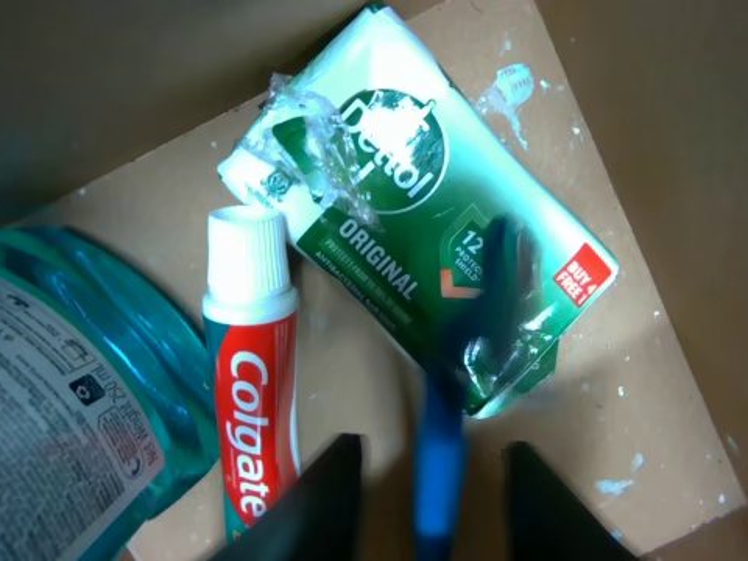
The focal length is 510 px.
- What lateral correction lines the TCP up with the green Dettol soap pack located at column 384, row 172? [centimetres] No need to be exact. Answer in a sentence.
- It comes to 1 centimetre to the left.
- Give the distance from the end effector fingertips to the red Colgate toothpaste tube located at column 251, row 388. [centimetres] No need to be exact. Tell me briefly.
- Close to 5 centimetres.
- How far apart sideways are the gripper tips and the blue mouthwash bottle located at column 25, row 374, and in what direction? [centimetres] No need to be exact. Answer in a sentence.
- It comes to 7 centimetres to the left.
